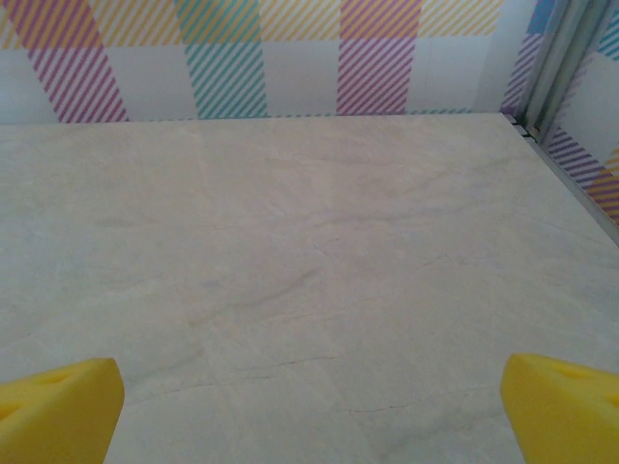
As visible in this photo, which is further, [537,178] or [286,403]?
[537,178]

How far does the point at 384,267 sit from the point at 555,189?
19.6 centimetres

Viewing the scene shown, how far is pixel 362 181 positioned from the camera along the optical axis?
0.363 metres

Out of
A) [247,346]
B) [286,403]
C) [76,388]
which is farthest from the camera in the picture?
[247,346]

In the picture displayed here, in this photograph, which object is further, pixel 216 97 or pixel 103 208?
pixel 216 97

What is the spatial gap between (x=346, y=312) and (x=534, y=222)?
188 mm

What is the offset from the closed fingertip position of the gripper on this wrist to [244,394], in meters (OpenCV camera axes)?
(-0.036, 0.057, 0.122)

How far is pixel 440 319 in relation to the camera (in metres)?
0.250

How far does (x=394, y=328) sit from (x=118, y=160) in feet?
1.056

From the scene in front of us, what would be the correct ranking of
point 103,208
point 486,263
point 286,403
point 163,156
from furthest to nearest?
point 163,156 > point 103,208 > point 486,263 > point 286,403

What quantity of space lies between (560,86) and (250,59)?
0.366 meters

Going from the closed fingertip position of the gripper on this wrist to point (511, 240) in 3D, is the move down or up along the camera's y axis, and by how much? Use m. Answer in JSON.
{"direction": "up", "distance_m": 0.030}

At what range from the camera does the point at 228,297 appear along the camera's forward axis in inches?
10.41

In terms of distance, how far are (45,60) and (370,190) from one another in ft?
1.291

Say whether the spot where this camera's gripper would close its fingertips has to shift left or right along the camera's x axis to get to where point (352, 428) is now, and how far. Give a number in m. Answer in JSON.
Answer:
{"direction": "right", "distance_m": 0.024}

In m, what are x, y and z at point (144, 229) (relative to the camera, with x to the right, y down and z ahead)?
(-0.134, -0.003, 0.316)

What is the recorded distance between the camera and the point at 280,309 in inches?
10.10

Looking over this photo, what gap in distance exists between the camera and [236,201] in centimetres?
34.2

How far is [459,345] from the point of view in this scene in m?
0.236

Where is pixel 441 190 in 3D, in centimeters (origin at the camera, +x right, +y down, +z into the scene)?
(12.6, -3.9, 35.0)

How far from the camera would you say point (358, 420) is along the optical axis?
204 millimetres

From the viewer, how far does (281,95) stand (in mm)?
466

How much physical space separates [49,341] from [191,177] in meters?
0.187

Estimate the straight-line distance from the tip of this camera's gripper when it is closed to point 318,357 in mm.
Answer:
144

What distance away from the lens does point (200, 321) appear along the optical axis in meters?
0.250

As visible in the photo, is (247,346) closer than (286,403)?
No

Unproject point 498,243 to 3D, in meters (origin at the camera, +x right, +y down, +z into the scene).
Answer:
(0.154, 0.008, 0.301)
